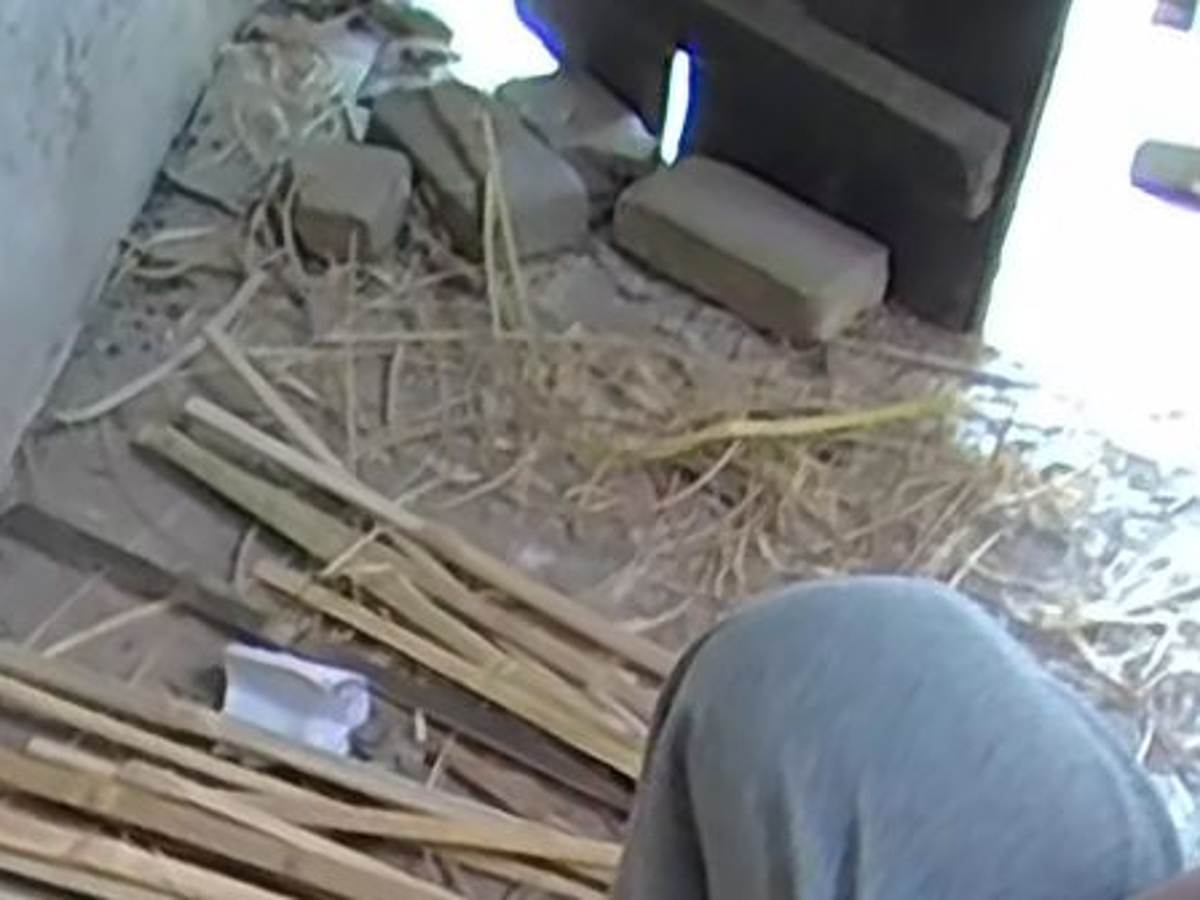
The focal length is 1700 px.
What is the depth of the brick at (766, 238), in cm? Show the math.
Edge pixels: (632, 183), (867, 309)
Real size ≈ 20.9 cm
Size in the image = √((867 − 632)² + (309 − 183)²) = 267 px
Depth = focal length × real size ÷ size in the image = 1700 × 20.9 ÷ 267 = 133.1 cm
